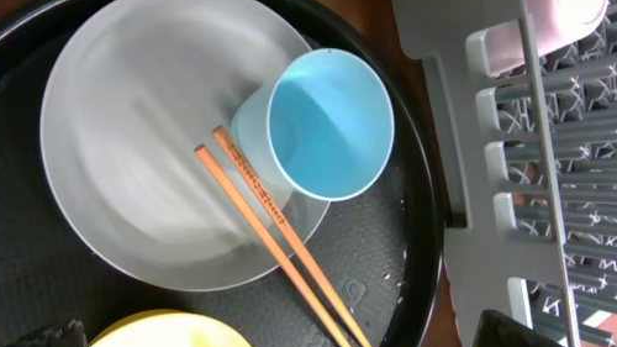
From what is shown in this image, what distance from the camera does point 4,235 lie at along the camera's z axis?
208 millimetres

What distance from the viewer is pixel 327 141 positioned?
0.865 feet

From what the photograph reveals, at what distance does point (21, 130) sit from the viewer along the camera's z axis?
21.3cm

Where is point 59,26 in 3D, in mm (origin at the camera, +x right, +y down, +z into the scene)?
(-138, -82, 216)

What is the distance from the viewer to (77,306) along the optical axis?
22.5cm

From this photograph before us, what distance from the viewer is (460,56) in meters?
0.308

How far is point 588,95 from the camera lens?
46.2cm

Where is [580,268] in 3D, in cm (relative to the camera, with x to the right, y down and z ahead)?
(29.8, 10.5, 45.1)

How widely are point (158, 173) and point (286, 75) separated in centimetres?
10.5

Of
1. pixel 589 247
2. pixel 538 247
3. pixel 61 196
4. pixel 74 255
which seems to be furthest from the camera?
pixel 589 247

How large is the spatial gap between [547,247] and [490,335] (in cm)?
24.1

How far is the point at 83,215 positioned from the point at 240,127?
0.334ft

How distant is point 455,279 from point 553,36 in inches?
8.28

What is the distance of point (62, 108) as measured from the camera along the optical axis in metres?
0.212

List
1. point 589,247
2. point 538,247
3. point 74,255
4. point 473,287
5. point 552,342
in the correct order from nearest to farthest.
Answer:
point 552,342, point 74,255, point 538,247, point 473,287, point 589,247

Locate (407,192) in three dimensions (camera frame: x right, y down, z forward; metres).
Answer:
(0.084, 0.016, 0.347)

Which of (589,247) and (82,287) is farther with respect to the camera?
(589,247)

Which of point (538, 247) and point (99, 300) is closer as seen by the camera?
point (99, 300)

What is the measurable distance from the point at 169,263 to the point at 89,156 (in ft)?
0.262

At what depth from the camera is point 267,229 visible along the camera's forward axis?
0.825ft

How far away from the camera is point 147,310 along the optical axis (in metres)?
0.234

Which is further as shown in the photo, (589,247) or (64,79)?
(589,247)

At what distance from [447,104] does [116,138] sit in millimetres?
249
